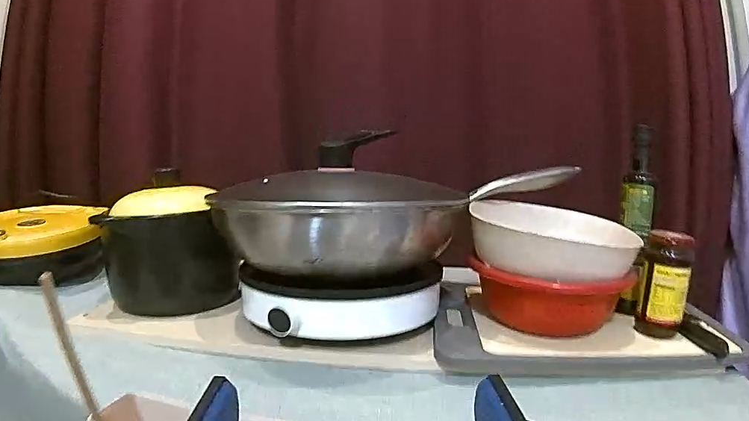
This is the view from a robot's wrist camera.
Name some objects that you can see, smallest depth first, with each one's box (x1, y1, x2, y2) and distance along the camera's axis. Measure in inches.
1. stainless steel wok: [207, 166, 580, 278], 17.4 in
2. white plastic bowl: [469, 199, 643, 283], 17.8 in
3. brown sauce jar: [635, 230, 695, 339], 18.3 in
4. white portable stove: [240, 263, 443, 342], 19.1 in
5. red plastic basin: [469, 256, 637, 337], 19.5 in
6. green glass bottle: [616, 124, 656, 315], 21.1 in
7. black cooking pot: [90, 169, 239, 316], 22.9 in

